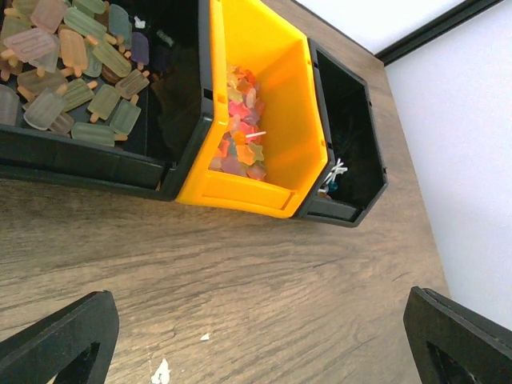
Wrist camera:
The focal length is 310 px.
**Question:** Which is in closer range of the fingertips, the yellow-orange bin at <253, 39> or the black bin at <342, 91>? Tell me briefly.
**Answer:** It would be the yellow-orange bin.

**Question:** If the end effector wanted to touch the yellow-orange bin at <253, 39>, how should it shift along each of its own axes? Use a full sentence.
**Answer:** Shift 0.007 m to the left, 0.081 m up and 0.271 m forward.

